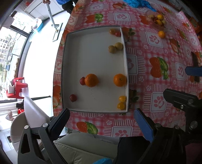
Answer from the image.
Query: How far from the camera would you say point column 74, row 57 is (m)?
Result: 0.270 m
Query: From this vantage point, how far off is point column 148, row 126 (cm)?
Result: 6.6 cm
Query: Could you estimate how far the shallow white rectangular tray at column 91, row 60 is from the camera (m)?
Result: 0.260 m
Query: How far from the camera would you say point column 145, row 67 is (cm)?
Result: 23.3 cm
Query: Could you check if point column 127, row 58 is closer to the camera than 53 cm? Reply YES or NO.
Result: YES
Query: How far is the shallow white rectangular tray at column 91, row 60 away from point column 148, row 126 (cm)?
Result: 25.2 cm
